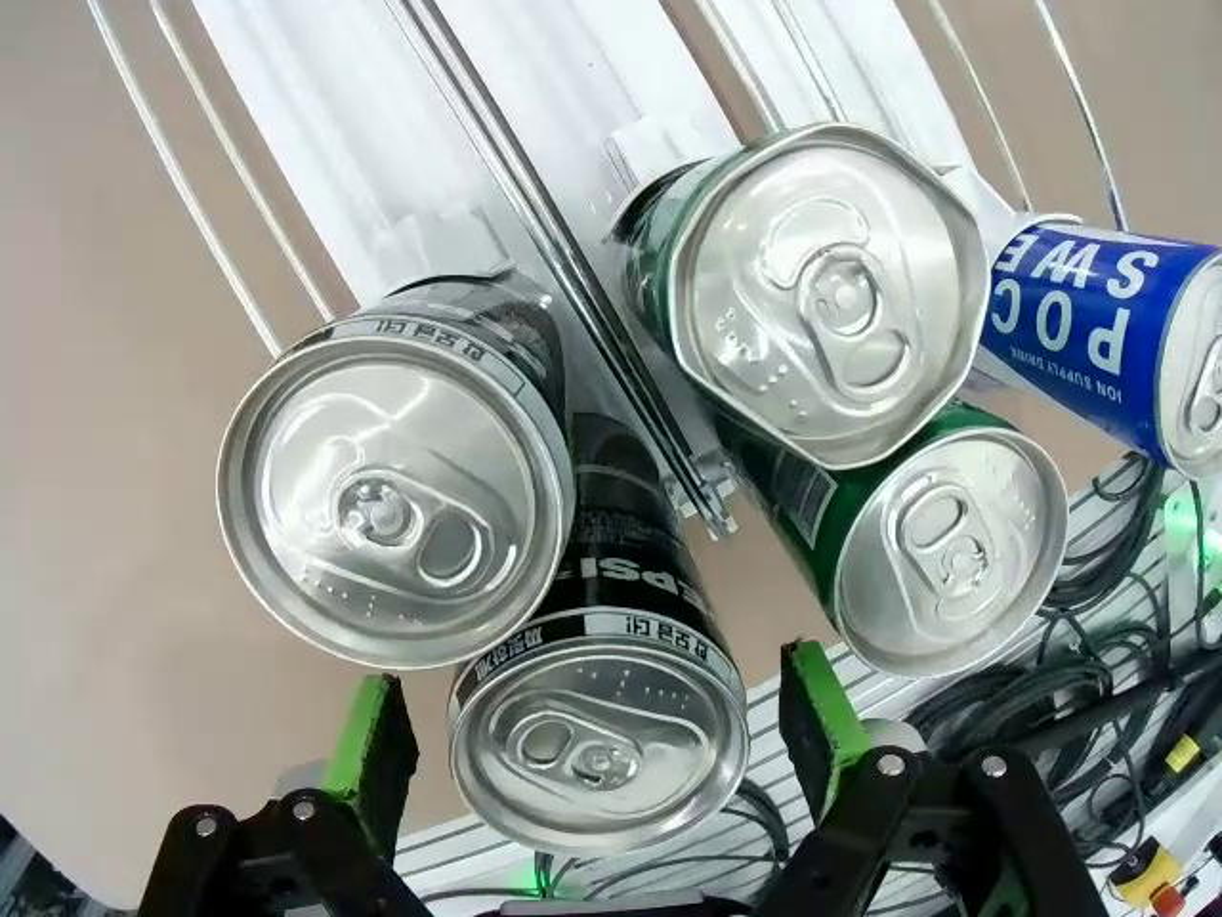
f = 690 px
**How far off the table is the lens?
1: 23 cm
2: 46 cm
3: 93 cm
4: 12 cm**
1: 23 cm

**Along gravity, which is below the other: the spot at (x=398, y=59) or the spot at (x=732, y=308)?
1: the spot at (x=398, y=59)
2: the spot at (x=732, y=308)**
1: the spot at (x=398, y=59)

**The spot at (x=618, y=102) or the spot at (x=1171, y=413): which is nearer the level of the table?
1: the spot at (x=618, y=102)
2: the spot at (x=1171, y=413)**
1: the spot at (x=618, y=102)

